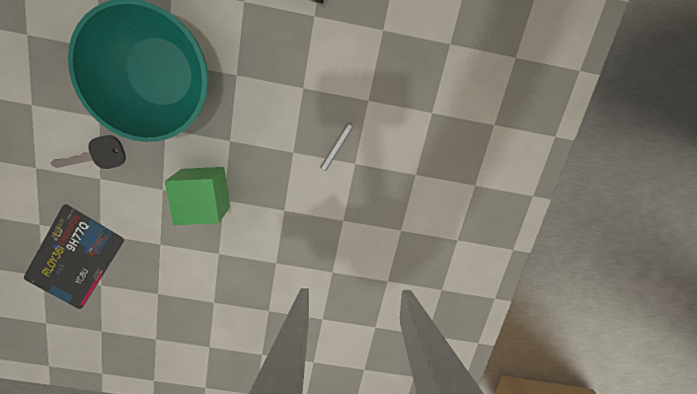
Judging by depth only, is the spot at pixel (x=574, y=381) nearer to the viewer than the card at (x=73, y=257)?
No
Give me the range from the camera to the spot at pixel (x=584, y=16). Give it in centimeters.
About 29.0 centimeters
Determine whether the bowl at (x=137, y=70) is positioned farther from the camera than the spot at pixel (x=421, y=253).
No
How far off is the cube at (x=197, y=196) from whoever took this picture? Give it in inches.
About 11.3 inches
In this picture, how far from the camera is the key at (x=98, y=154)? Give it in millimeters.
About 304 millimeters
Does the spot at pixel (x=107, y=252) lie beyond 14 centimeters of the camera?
Yes
